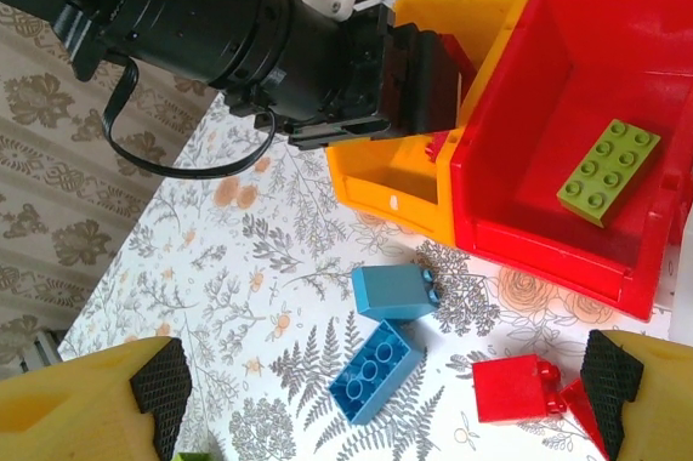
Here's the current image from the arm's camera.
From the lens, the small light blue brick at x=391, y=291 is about 32.2 cm away.
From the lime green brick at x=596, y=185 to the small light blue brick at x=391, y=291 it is 14.9 cm.
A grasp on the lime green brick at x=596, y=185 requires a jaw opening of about 3.1 cm.
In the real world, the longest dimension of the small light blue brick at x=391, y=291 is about 5.7 cm.
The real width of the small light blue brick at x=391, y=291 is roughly 3.6 cm.
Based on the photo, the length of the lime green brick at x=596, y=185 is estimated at 6.6 cm.
